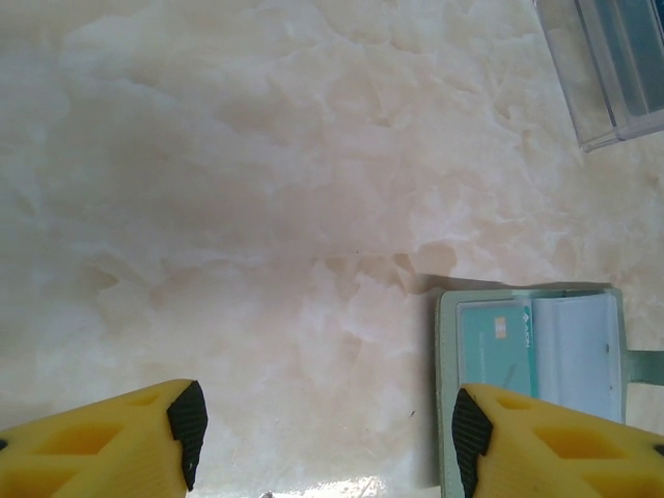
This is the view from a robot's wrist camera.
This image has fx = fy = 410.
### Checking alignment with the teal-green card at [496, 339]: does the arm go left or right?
Easy: right.

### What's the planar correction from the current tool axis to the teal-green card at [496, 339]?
Shift 8.8 cm right and 6.2 cm down.

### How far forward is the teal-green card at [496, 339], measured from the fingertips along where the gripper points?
10.2 cm in the pointing direction.

